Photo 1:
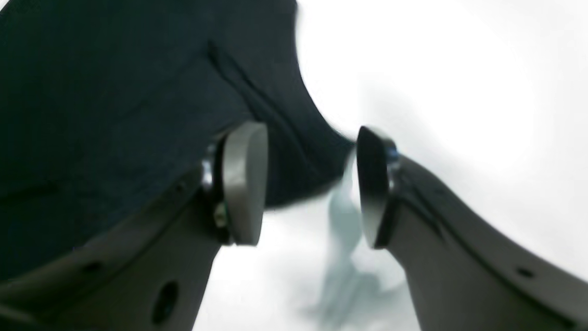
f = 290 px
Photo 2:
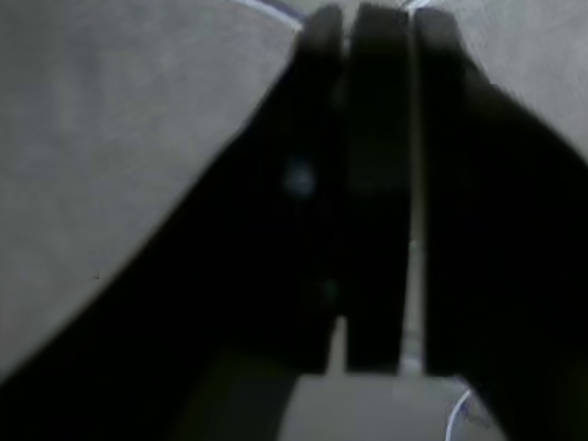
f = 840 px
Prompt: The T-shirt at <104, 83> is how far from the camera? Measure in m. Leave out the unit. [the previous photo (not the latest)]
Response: 0.294

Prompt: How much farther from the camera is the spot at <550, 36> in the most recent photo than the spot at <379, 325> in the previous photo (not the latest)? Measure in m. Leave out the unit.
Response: 0.474

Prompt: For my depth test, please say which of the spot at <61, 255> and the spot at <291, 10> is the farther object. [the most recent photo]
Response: spot at <61, 255>

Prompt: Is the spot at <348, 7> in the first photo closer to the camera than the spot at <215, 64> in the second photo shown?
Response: Yes

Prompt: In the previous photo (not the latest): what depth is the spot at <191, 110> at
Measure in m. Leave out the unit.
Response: 0.267

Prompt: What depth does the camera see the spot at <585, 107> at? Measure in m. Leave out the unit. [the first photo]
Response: 0.189

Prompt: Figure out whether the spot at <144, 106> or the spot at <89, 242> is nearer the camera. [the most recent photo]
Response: spot at <144, 106>

